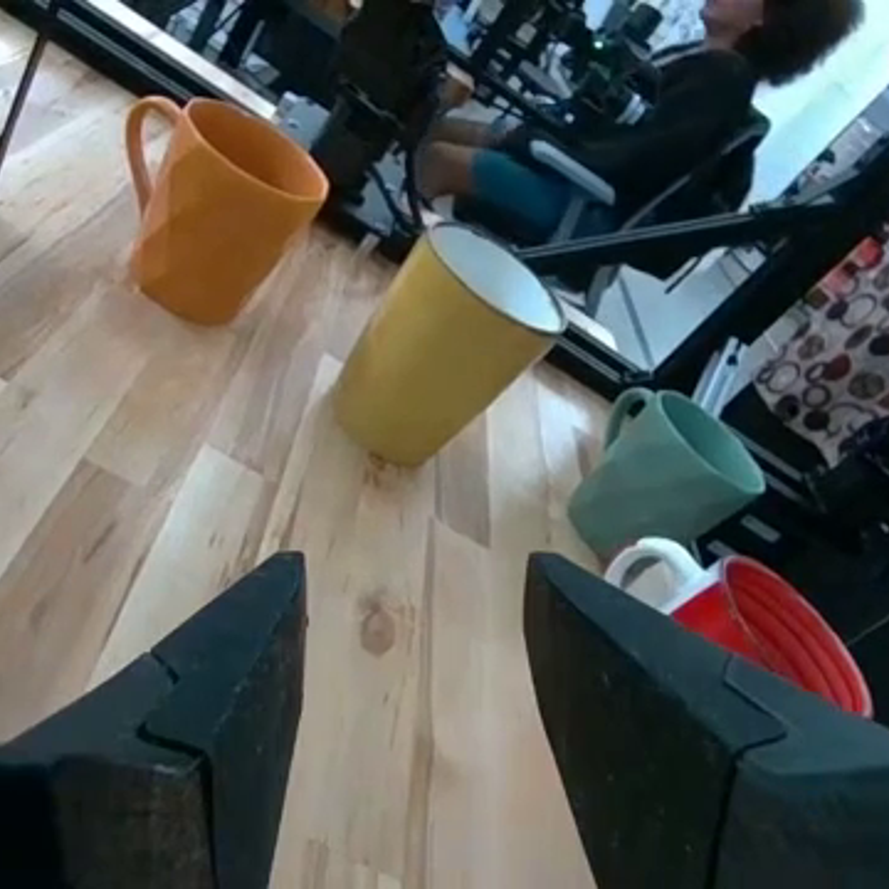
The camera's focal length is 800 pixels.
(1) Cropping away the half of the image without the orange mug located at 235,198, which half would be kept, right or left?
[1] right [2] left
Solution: [2]
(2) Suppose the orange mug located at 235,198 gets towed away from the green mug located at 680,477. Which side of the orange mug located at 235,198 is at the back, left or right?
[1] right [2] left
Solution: [1]
